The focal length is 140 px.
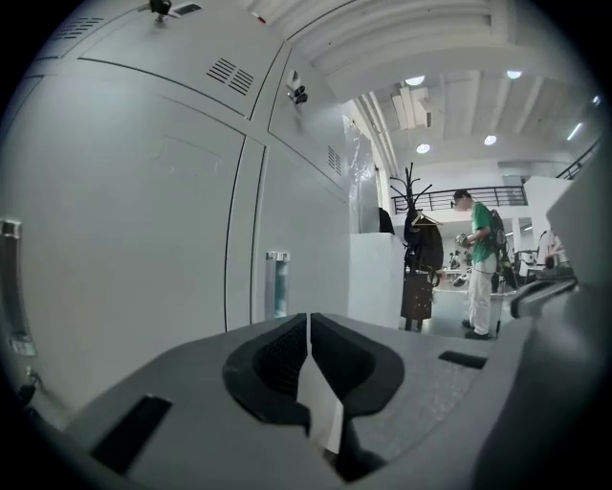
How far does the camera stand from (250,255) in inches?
6.32

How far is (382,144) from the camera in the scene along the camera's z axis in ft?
13.127

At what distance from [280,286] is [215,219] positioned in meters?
0.120

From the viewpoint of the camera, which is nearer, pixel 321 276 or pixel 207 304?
pixel 207 304

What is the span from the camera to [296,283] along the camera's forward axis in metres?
0.221

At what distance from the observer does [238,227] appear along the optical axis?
0.150m

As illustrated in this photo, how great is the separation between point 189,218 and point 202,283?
6.2 cm

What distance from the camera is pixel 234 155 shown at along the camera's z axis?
5.64 inches

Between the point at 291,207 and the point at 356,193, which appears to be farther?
the point at 356,193

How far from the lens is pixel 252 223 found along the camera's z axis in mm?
165

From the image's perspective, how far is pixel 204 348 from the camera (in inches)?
1.94

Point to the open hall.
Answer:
(459, 192)

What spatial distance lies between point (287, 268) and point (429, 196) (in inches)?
261.23

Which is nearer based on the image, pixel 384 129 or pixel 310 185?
pixel 310 185

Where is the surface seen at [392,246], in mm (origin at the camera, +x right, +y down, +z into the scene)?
(210, 10, 327)

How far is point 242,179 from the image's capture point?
15.3 centimetres

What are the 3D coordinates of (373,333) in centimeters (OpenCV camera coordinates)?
(3.5, 4.9, 6.6)

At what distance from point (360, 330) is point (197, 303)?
0.463ft
